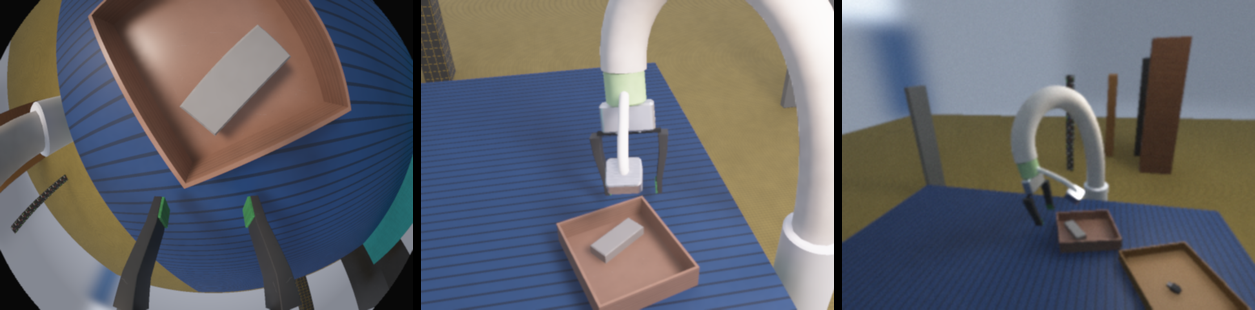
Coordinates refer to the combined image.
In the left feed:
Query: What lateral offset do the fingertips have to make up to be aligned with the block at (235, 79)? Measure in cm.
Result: Right 1.7 centimeters.
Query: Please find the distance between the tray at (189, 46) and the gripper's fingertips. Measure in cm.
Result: 12.8 centimeters.
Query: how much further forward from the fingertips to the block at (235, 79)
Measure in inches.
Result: 0.8 inches.
